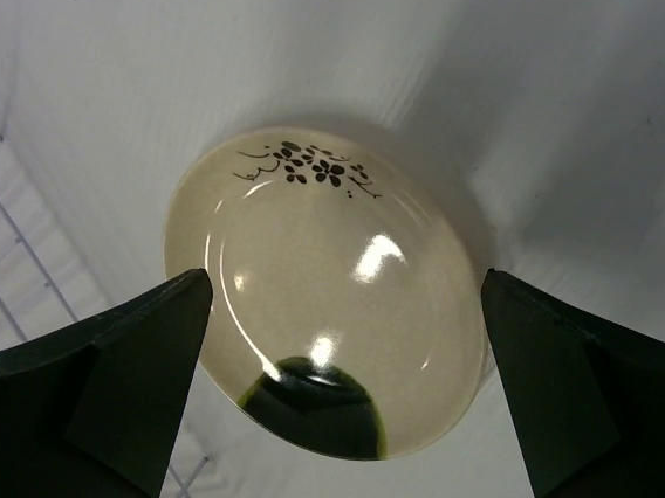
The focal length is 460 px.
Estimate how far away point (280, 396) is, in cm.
22.1
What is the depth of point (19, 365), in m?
0.07
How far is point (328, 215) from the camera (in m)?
0.19
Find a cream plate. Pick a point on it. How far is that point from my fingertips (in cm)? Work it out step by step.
Where the fingertips would meet: at (343, 280), depth ~ 14.9 cm
Cream plate: at (345, 339), depth ~ 20.1 cm
Ahead = object depth - fingertip depth = 20.1 - 14.9 = 5.2 cm
Right of the fingertips ~ 0.1 cm
Down from the fingertips ~ 3.3 cm
Distance = sqrt(ahead**2 + right**2 + down**2) = sqrt(5.2**2 + 0.1**2 + 3.3**2) = 6.2 cm
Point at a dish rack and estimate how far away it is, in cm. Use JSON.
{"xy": [34, 286], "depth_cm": 30.4}
